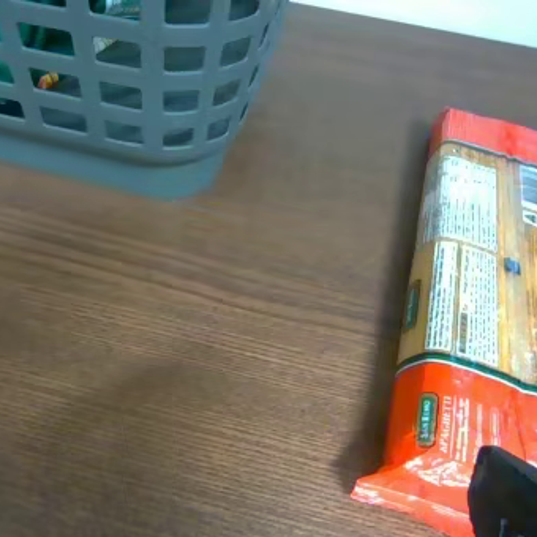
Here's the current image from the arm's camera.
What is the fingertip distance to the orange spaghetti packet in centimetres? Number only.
16.6

